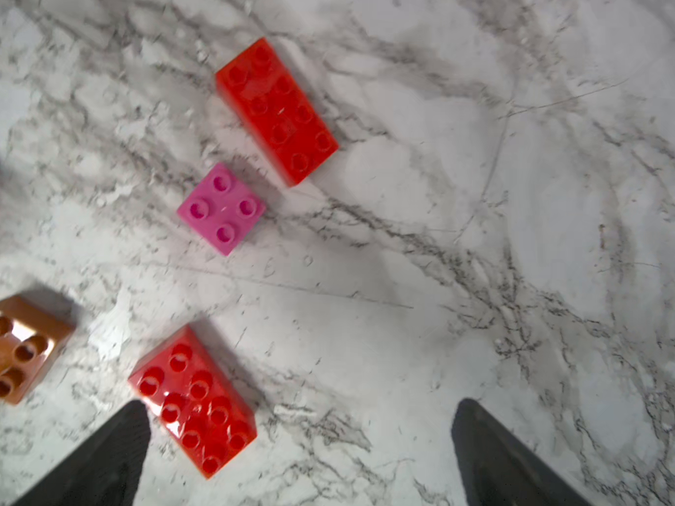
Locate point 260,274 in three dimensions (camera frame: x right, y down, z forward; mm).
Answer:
(-45, 11, 186)

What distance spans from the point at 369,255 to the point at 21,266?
184 millimetres

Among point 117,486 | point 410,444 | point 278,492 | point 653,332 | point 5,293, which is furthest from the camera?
point 653,332

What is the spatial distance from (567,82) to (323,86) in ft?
0.606

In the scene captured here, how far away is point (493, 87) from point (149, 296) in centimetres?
24.9

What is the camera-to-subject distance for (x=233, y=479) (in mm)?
190

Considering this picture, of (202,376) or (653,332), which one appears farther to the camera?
(653,332)

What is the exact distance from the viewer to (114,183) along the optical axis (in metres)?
0.156

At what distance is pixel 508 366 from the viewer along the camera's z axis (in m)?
0.251

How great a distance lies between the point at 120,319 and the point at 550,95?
30.9 centimetres

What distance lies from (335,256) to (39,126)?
165mm

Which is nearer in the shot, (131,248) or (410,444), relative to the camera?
(131,248)

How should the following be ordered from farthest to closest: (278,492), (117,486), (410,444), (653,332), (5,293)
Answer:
(653,332) → (410,444) → (278,492) → (5,293) → (117,486)

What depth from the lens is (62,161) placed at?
14.8 centimetres

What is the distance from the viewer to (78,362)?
0.518ft

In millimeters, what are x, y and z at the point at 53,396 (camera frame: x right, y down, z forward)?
(-143, 67, 155)

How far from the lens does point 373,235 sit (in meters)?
0.208

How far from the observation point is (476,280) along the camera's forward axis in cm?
23.7

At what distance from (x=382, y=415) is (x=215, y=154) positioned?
0.181 meters

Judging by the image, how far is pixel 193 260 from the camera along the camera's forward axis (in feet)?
0.568

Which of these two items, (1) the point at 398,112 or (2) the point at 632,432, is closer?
(1) the point at 398,112

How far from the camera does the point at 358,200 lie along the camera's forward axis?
0.203 m

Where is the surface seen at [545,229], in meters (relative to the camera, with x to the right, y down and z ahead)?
(0.147, -0.017, 0.254)
